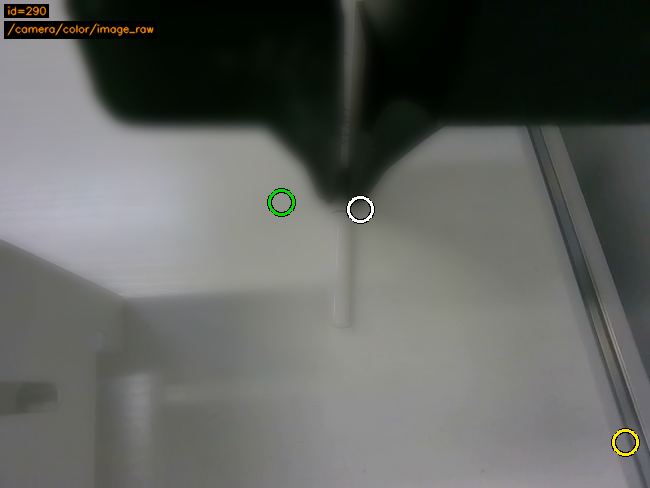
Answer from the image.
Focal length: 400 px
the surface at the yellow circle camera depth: 125 mm
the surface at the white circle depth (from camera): 150 mm
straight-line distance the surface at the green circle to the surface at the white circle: 30 mm
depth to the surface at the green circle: 150 mm
